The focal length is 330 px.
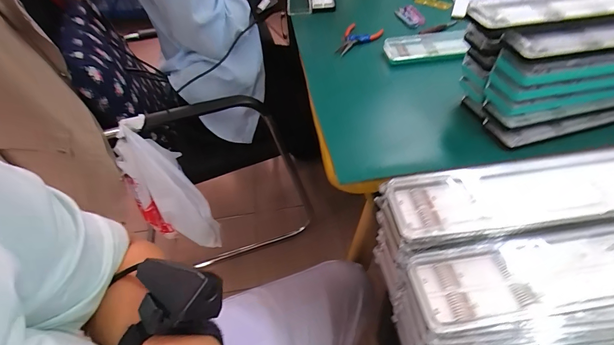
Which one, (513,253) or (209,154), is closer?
(513,253)

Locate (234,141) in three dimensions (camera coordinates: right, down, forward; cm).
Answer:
(-21.2, -9.2, 96.0)

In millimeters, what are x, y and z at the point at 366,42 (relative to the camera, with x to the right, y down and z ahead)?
(119, -261, 656)

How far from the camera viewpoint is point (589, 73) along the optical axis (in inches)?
14.26

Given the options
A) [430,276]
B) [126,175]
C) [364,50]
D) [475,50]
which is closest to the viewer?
[430,276]

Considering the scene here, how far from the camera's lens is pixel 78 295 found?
233 millimetres

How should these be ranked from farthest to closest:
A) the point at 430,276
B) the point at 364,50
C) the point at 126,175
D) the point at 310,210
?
the point at 310,210 > the point at 126,175 > the point at 364,50 > the point at 430,276

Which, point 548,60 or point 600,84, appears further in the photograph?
point 600,84

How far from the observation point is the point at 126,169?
77.3cm

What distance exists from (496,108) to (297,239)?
2.994ft

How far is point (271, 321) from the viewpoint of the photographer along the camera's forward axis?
40.9 cm

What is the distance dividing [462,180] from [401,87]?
0.538 metres

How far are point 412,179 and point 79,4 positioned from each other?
3.251ft

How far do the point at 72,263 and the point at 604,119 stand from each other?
589 millimetres

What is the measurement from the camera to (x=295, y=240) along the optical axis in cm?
121.6

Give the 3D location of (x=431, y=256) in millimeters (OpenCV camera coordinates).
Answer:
(99, 67, 261)

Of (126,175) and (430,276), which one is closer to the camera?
(430,276)

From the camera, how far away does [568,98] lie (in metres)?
0.384

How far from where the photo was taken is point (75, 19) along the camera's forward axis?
816mm

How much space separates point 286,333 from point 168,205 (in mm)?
521

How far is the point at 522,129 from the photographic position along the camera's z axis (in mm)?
404

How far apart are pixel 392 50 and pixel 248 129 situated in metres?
0.498

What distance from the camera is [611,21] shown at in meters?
0.353
